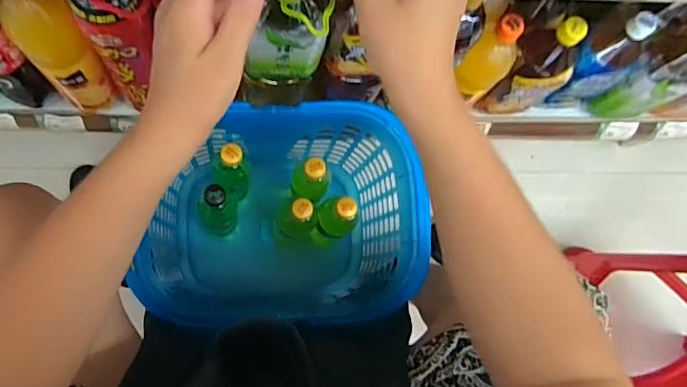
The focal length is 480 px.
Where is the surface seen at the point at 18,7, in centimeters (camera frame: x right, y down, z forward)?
(-34.7, -19.7, 48.5)

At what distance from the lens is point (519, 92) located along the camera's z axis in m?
0.76

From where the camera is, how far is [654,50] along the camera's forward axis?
76.5 cm

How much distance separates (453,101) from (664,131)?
2.498 feet

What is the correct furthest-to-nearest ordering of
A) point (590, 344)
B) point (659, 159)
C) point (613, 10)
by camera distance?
point (659, 159) → point (613, 10) → point (590, 344)

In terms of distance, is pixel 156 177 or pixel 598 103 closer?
pixel 156 177

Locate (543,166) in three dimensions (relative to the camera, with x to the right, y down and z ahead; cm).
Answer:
(38.7, -4.9, 100.5)

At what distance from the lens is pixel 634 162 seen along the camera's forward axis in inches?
44.27

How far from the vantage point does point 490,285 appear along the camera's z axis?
13.08 inches

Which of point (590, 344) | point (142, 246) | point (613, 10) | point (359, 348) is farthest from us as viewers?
point (613, 10)

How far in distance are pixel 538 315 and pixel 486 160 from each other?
10.4cm

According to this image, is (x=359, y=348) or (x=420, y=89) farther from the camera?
(x=359, y=348)

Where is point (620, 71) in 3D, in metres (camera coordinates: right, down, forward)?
(0.389, -0.172, 0.752)

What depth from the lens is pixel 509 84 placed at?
74.7cm

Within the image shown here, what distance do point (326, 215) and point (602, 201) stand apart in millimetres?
739

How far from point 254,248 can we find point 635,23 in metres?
0.66

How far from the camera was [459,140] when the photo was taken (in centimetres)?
32.7

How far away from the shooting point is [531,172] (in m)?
1.01

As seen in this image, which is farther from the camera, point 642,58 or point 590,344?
point 642,58

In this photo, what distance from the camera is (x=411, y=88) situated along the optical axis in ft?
1.06

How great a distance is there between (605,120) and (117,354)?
852mm

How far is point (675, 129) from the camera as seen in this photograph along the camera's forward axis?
0.91 meters

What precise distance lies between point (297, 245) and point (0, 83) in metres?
0.53
